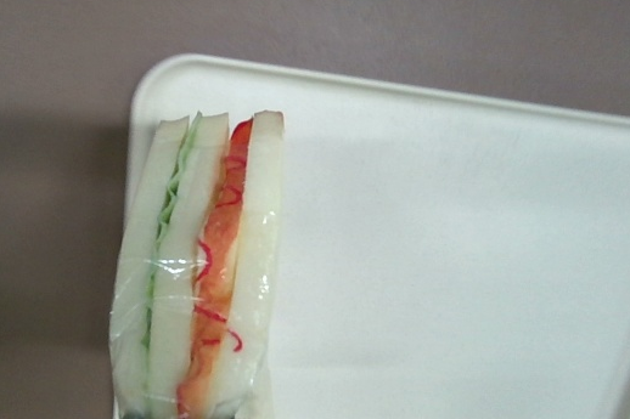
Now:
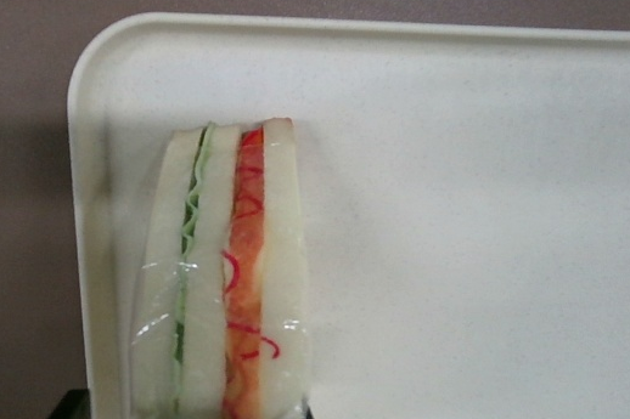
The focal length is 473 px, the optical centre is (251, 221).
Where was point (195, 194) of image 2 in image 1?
moved
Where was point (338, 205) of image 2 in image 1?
[307, 195]
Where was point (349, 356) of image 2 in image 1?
[305, 300]
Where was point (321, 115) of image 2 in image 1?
[301, 135]
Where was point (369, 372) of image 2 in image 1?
[317, 312]
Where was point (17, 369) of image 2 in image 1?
[70, 293]
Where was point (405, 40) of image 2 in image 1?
[359, 92]
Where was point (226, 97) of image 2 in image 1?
[241, 117]
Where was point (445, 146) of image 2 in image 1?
[379, 163]
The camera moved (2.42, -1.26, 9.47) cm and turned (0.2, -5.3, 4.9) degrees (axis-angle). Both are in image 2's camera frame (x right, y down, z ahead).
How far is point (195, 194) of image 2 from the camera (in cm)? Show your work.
Match in image 1: it moved, so can't triangulate
Depth by eye ≈ 14.9 cm
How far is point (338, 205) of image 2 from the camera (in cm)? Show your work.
Match in image 1: (307, 195)
Lens distortion: small
Corrected for the turn = (307, 195) rotated by (-0.2, 5.3, -4.9) degrees = (350, 190)
Parallax in y = 190 - 205 = -15 px
Pixels from centre = 190 - 221 = -31 px
Depth = (focal length × move down - pixels from centre × move ahead) / parallax = (473 × (-1.26) - (-31) × 9.47) / (-15) = (-595.98 - (-293.57)) / (-15) = -302.41 / (-15) = 20.2 cm
